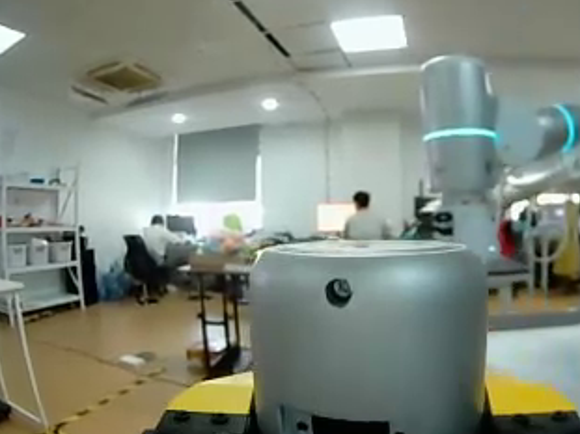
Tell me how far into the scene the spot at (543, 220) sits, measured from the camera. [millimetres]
Around 4181 mm.

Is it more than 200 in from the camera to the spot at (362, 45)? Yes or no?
No.

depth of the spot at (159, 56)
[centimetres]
Estimated at 353.7 cm.

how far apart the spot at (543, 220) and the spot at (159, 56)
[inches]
Approximately 188.7 in.

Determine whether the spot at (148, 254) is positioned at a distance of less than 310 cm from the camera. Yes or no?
No.

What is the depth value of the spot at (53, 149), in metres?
Close to 4.360 m.

